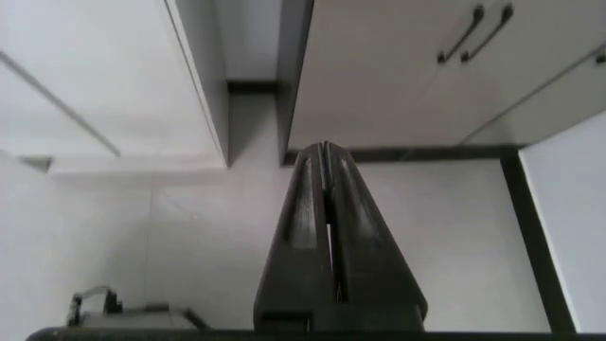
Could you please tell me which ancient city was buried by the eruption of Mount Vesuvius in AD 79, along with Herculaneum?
The city was Pompeii.
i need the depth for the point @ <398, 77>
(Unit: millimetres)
686 millimeters
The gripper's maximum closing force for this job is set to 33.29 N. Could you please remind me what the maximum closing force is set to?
The maximum closing force is set to 33.29 N.
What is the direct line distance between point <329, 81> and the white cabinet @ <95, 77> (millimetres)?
451 millimeters
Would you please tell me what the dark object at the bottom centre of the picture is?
It is a gripper with two tapered fingers.
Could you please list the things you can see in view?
I can see a dark gripper, light-coloured cabinets, dark handles, a pale floor, a white wall and dark skirting.
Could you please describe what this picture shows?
The picture shows a dark gripper pointing out over a pale floor, with light-coloured cabinets along the far side of the room.
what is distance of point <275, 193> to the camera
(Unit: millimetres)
1120 millimeters
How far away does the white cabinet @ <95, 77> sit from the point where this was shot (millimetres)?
577 millimeters
